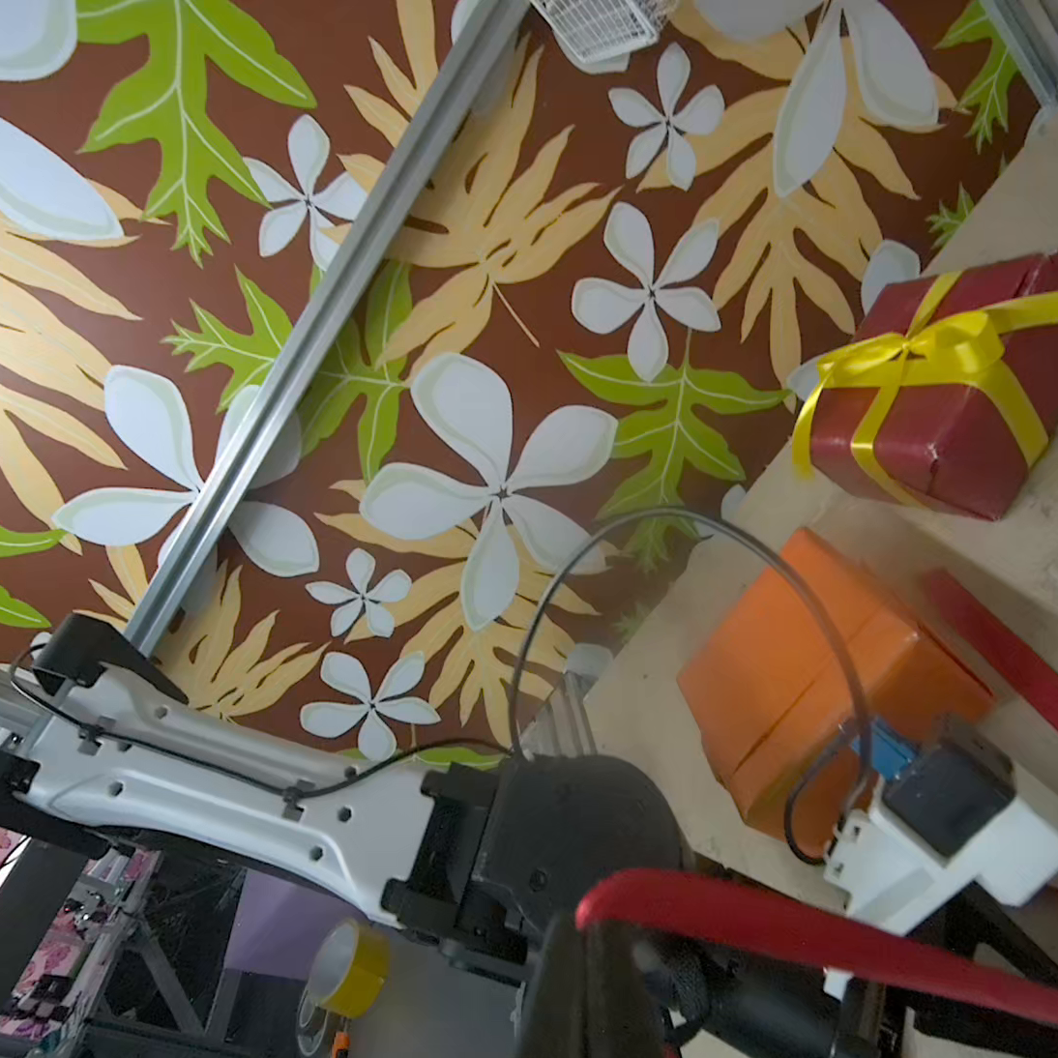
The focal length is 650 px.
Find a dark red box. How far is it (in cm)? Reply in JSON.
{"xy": [959, 442], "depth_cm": 37.9}
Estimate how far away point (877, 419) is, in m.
0.428
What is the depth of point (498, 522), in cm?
68.0
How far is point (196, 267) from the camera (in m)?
0.532
